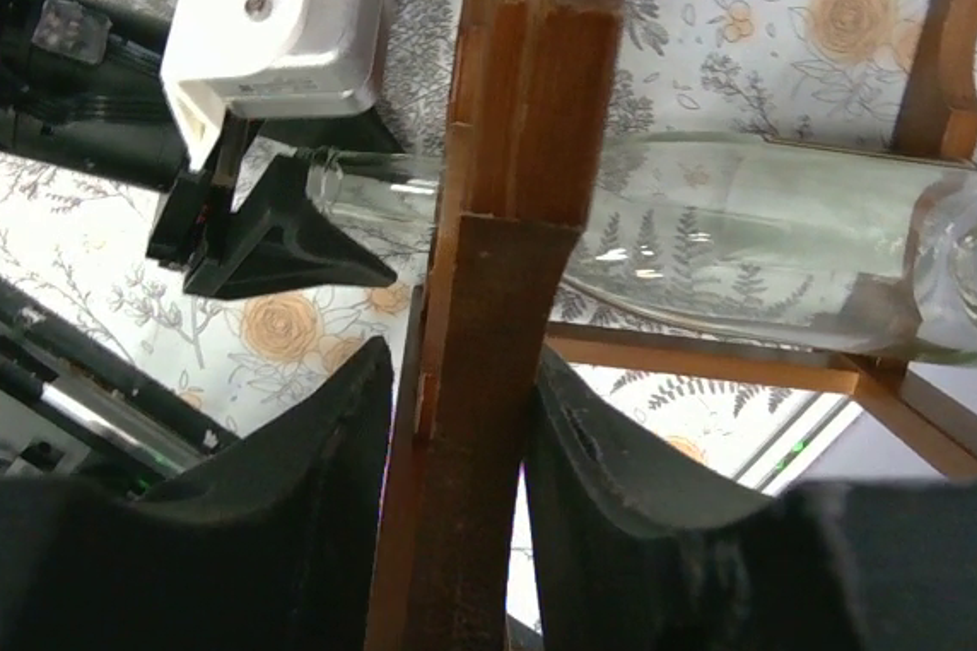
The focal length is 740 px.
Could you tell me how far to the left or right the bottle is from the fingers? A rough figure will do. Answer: 13 centimeters to the right
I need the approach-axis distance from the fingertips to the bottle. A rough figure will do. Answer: 12 centimeters
